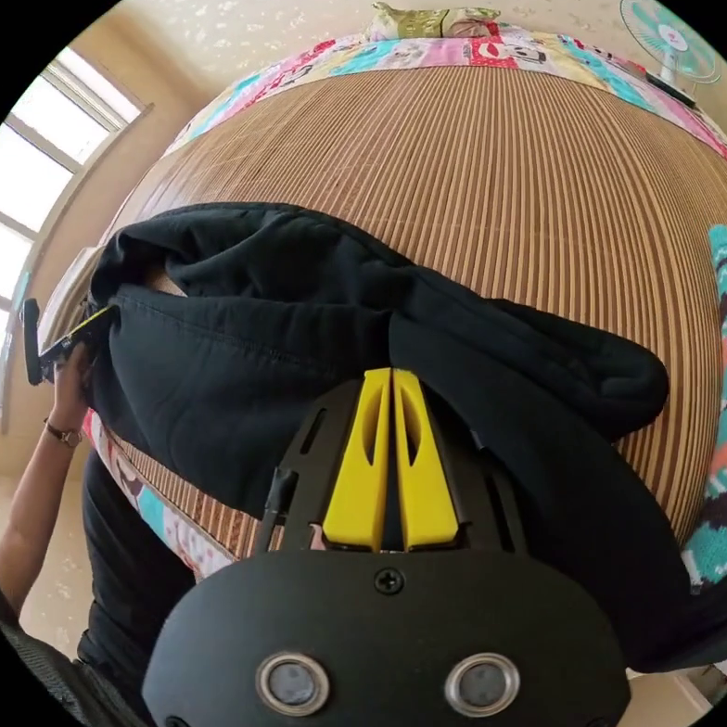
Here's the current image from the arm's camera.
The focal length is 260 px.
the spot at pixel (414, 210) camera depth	25 cm
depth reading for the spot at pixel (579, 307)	19 cm
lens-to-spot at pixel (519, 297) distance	21 cm
